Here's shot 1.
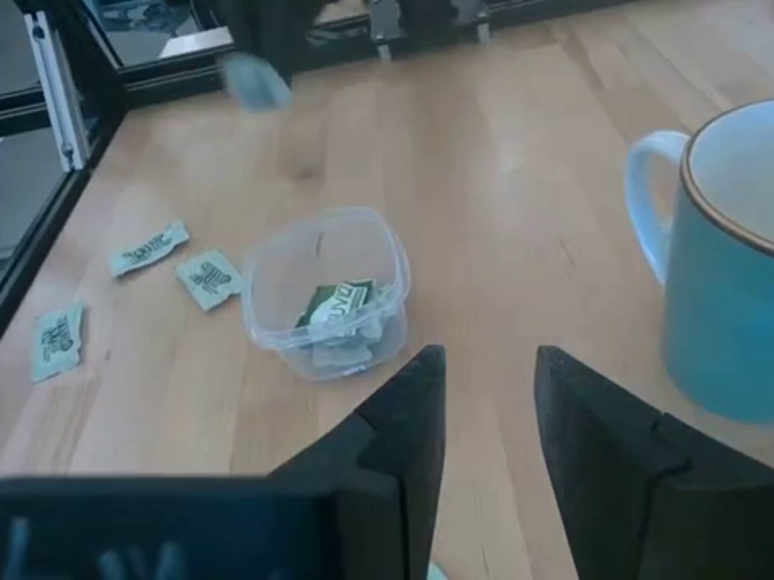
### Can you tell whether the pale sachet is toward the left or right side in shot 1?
left

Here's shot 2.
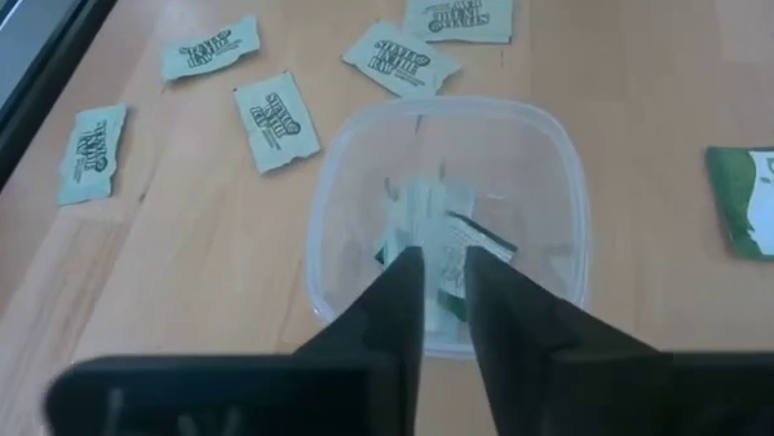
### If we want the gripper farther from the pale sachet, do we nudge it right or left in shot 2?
right

